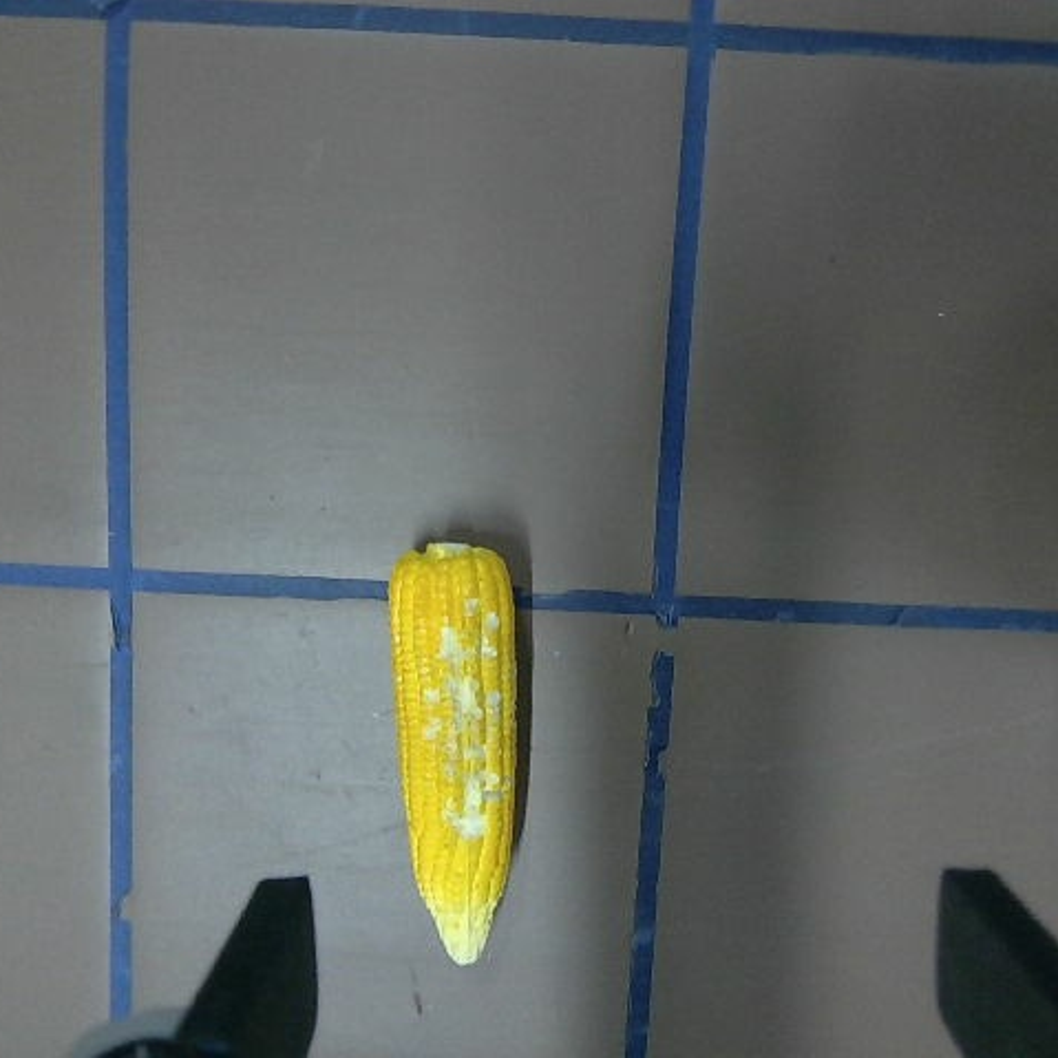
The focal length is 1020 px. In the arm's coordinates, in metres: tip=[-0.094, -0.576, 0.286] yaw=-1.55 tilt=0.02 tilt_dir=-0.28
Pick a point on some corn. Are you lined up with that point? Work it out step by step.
Corn: at (451, 593)
Going straight down, the gripper lands at: (567, 603)
Error right in the picture ≈ -0.047 m
Error up in the picture ≈ 0.012 m
Picture right, in the arm's axes = (cos(yaw), sin(yaw)) = (cos(-1.55), sin(-1.55)) = (0.021, -1.000)
Picture up, in the arm's axes = (-sin(yaw), cos(yaw)) = (1.000, 0.021)
Move = error right * picture right + error up * picture up = -0.047 * (0.021, -1.000) + 0.012 * (1.000, 0.021) = (0.011, 0.047) m
Goal = tip + move = (-0.094, -0.576) + (0.011, 0.047) = (-0.083, -0.529) m
Distance to move = sqrt(0.011^2 + 0.047^2) = 0.048 m
Lined up (within 0.02 m)? 0.048 >= 0.02, so no
